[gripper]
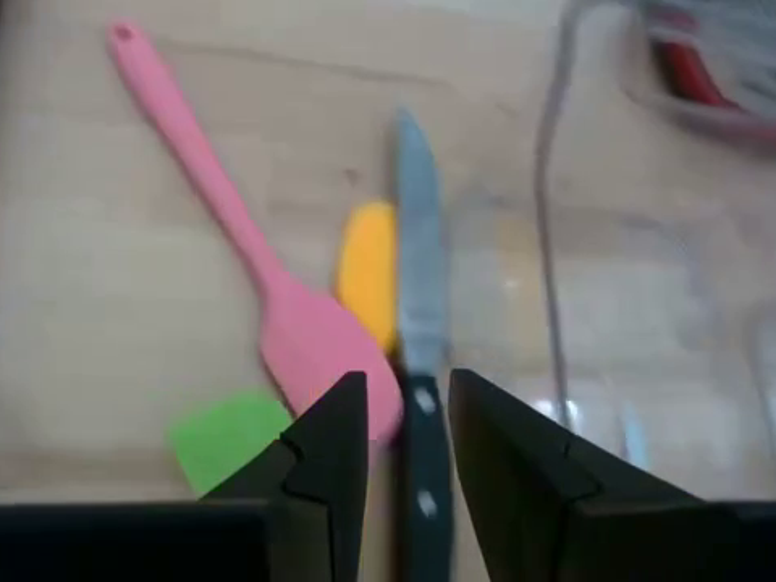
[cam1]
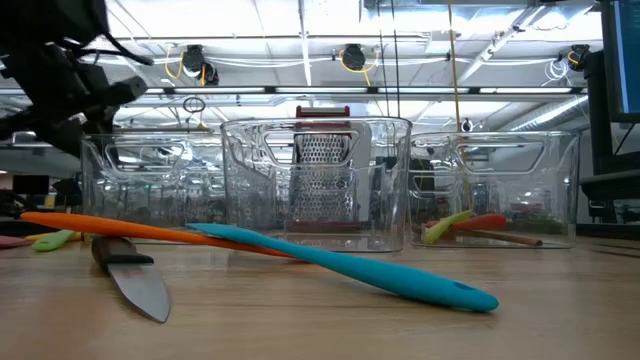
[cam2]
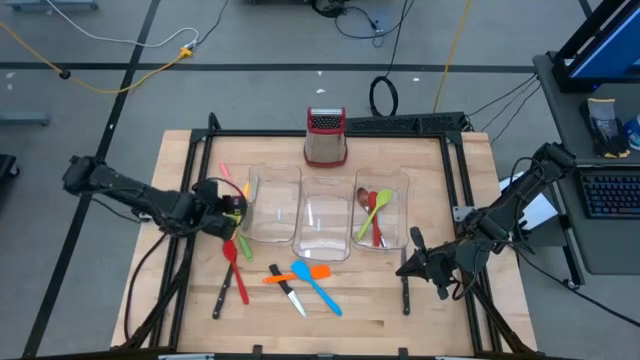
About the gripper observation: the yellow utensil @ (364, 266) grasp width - 2.5cm
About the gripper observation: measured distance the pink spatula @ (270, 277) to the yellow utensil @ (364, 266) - 4.0cm
